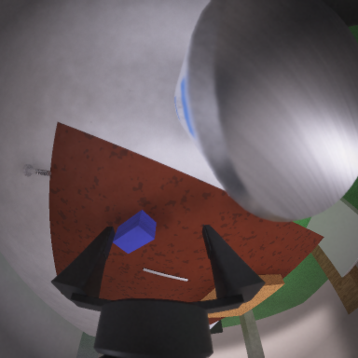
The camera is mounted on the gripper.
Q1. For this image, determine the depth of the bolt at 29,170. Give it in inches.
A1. 5.0

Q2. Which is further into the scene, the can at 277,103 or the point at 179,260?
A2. point at 179,260

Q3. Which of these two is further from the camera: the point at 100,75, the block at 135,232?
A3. block at 135,232

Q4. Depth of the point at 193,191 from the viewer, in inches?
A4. 6.2

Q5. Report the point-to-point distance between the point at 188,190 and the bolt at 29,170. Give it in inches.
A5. 7.0

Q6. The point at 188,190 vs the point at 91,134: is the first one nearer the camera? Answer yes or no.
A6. no

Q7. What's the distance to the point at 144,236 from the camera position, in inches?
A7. 5.8

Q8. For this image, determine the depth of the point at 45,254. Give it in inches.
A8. 7.9

